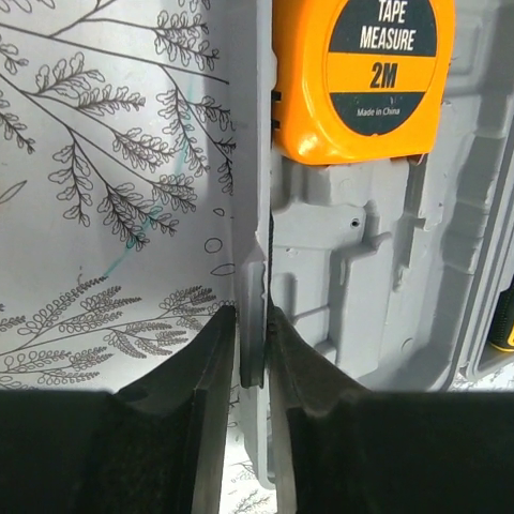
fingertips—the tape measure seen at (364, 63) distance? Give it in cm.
Straight-line range from the fingertips to the tape measure seen at (364, 63): 8.8 cm.
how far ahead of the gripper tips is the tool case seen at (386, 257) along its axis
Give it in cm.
The axial distance from the jaws to the tool case seen at (386, 257) is 1.7 cm.
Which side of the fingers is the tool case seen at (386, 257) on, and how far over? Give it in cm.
Lining my fingers up with the tool case seen at (386, 257) takes a sideways move of 5.0 cm right.
